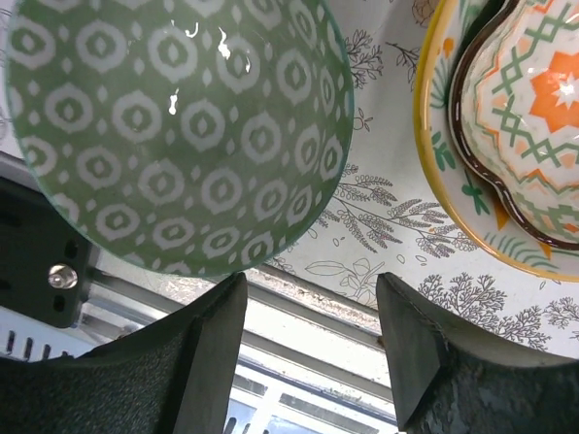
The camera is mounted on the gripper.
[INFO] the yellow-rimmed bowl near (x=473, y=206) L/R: Right.
